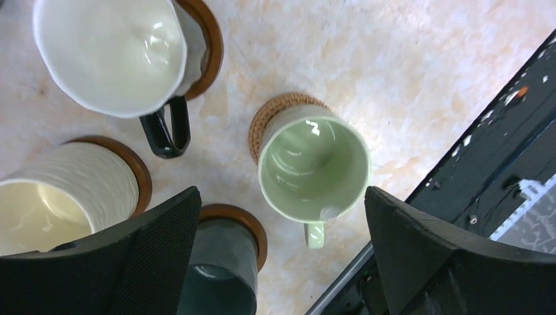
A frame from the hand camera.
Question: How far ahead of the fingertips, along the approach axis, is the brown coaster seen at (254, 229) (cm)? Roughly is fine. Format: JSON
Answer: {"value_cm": 7}

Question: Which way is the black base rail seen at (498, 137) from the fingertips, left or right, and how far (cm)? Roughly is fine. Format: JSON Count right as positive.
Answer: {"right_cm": 24}

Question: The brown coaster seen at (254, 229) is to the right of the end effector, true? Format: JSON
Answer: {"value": false}

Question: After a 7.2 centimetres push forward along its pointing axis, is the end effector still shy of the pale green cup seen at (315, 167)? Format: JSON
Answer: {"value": true}

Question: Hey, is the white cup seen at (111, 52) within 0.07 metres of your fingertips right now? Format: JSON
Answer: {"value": false}

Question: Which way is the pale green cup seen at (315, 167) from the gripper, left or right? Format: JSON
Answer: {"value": "right"}

